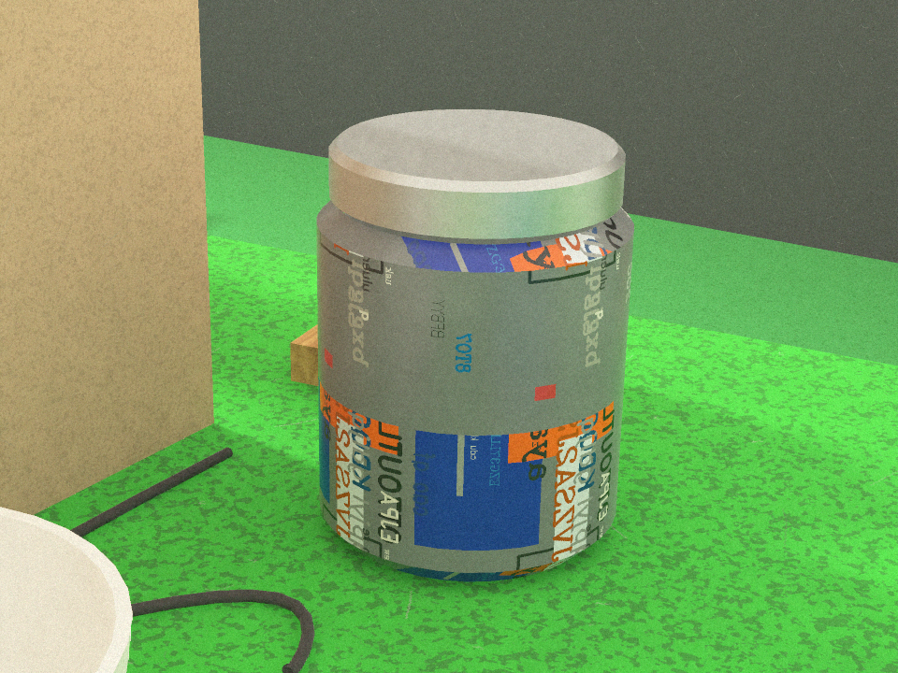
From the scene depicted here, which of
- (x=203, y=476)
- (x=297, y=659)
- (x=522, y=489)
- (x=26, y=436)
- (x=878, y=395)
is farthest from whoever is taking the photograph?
(x=878, y=395)

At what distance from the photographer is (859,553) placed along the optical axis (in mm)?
421

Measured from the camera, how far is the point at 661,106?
3602 mm

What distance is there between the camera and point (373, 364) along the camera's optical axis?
0.385 meters

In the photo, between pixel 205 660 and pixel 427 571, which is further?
pixel 427 571

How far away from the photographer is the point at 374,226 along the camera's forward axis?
37.7 centimetres

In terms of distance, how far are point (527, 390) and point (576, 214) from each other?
0.043 metres

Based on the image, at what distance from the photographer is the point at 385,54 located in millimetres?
3937

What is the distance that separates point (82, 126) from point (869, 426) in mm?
251

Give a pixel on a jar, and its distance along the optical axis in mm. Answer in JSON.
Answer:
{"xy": [471, 340], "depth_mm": 374}

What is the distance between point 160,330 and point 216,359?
0.255 feet

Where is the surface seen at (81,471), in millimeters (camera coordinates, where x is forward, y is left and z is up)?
(445, 101, -37)

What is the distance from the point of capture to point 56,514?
0.433 meters

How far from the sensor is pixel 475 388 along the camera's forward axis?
0.378m

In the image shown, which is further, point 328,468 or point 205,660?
point 328,468

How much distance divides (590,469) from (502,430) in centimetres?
3.1

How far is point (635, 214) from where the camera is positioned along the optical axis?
372.0 cm

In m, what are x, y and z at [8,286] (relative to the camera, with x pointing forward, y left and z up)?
(0.407, 0.111, 0.013)
